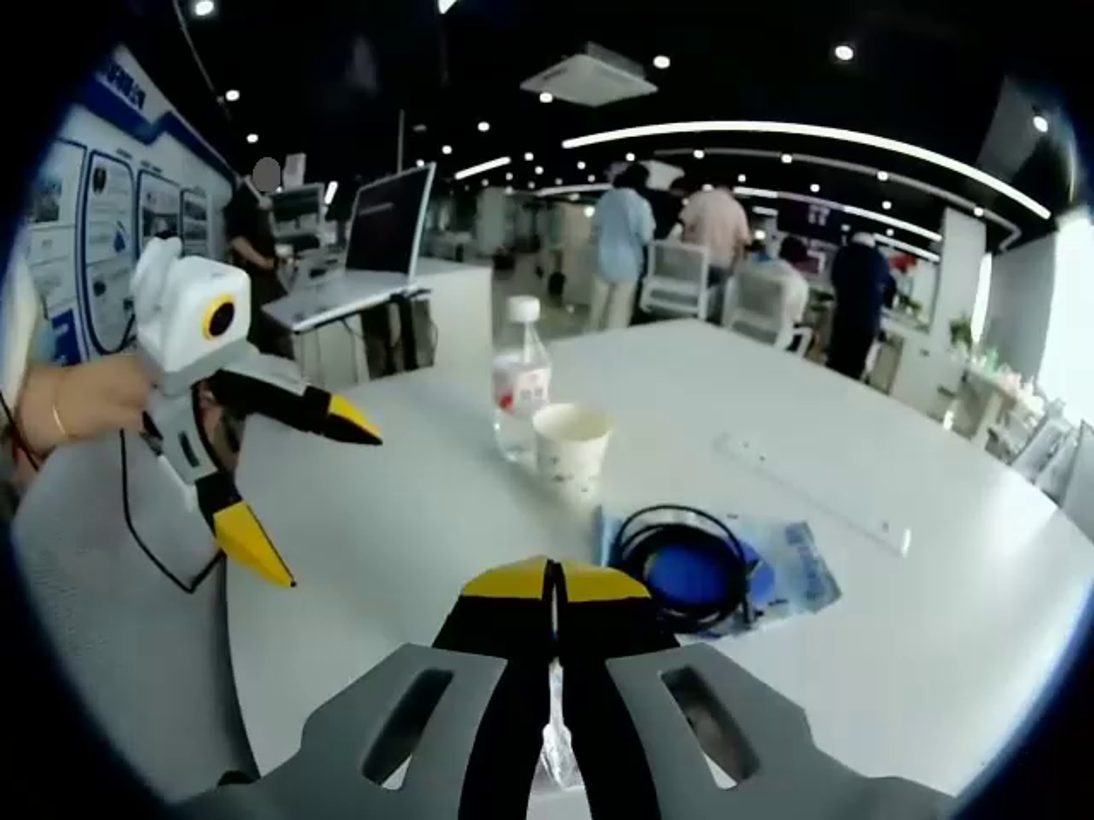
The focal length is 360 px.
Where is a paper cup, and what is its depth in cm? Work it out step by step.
Location: (583, 427)
Edge pixels: (557, 494), (576, 404)
Apparent size = √((576 − 557)² + (494 − 404)²) = 92 px
True size ≈ 8.7 cm
Distance from the camera = focal length × true size / apparent size = 360 × 8.7 / 92 = 34.0 cm
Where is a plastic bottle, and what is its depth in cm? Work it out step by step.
Location: (522, 363)
Edge pixels: (493, 378), (549, 378)
Apparent size = 549 − 493 = 56 px
True size ≈ 5.6 cm
Distance from the camera = focal length × true size / apparent size = 360 × 5.6 / 56 = 36.0 cm
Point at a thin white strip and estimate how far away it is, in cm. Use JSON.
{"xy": [754, 127], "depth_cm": 260.8}
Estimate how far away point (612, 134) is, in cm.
378.5
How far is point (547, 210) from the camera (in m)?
4.734
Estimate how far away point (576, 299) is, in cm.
447.0
